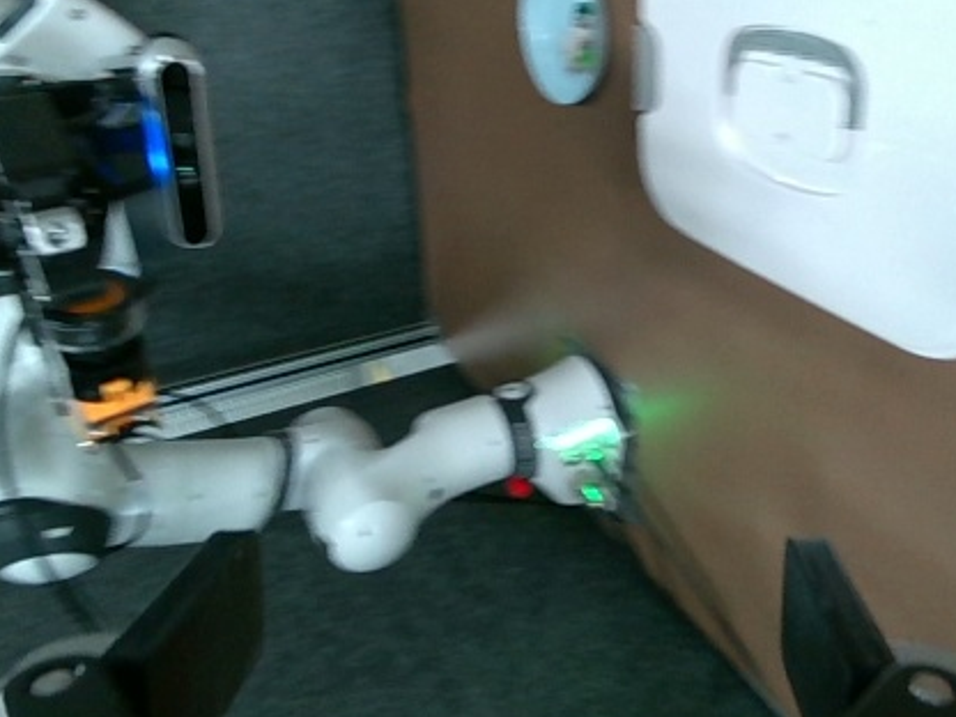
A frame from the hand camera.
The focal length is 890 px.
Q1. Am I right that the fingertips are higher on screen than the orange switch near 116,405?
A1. no

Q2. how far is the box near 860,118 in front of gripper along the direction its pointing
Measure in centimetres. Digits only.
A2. 34.1

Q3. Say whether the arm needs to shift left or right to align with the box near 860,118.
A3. right

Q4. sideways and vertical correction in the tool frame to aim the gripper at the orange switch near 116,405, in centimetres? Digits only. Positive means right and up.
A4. [-20.3, -4.6]

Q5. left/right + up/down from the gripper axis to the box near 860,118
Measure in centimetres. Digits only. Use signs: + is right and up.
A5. [16.5, 8.5]

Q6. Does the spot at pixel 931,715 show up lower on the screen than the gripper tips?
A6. yes

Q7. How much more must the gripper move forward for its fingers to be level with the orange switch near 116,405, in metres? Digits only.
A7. 0.237

